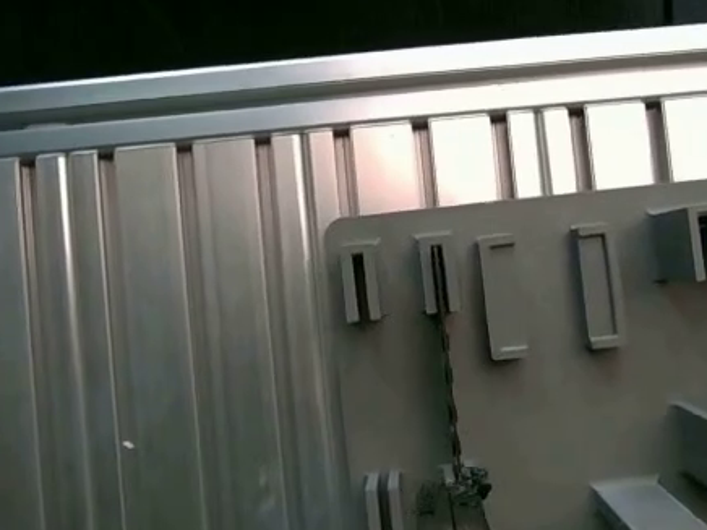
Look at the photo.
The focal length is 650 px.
The camera sees pixel (407, 312) at a depth of twelve inches.
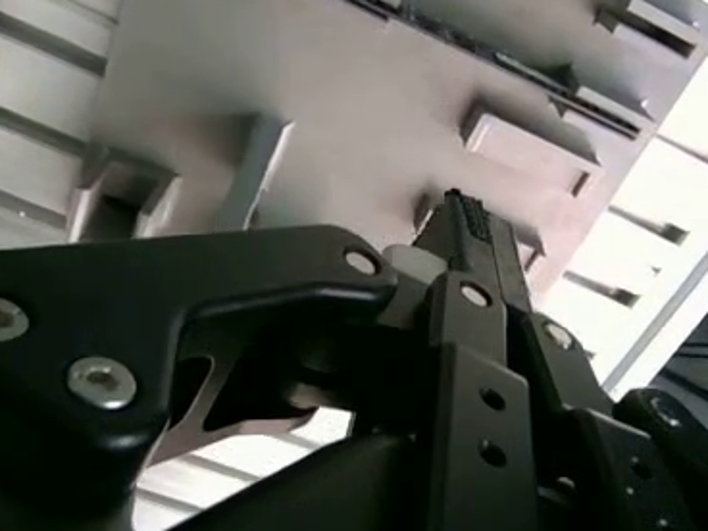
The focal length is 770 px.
The camera sees pixel (2, 74) at a depth of thirteen inches.
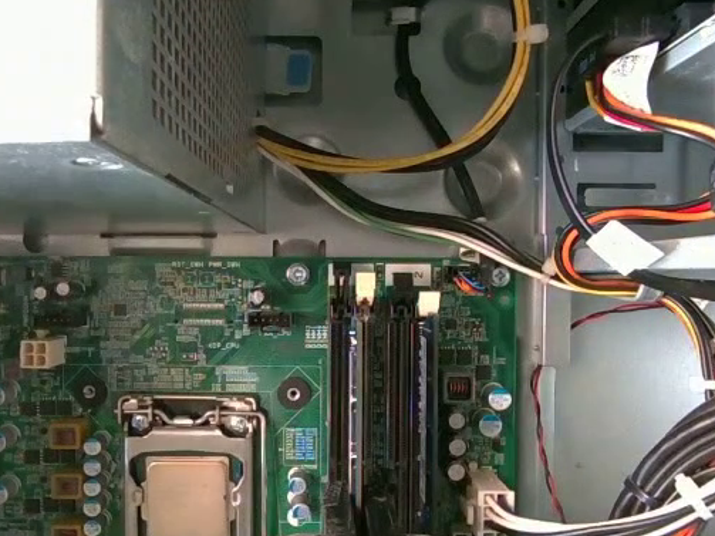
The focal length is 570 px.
The camera sees pixel (60, 346) at a depth of eight inches.
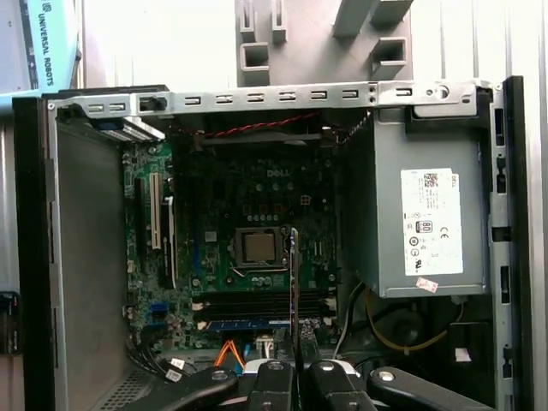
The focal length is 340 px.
The camera sees pixel (249, 134) at a depth of ten inches.
